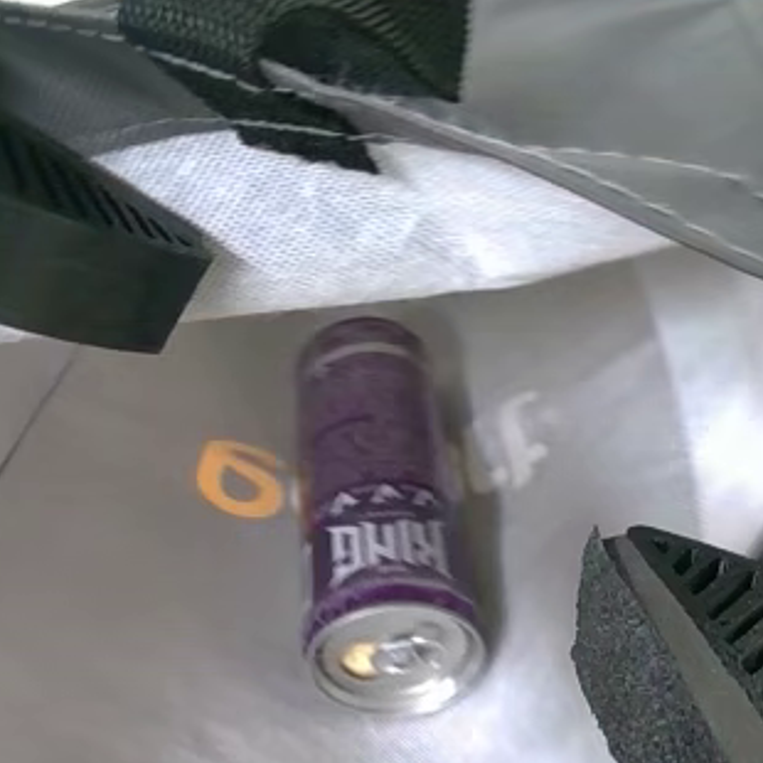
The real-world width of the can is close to 1.9 inches.
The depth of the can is 12.1 inches.
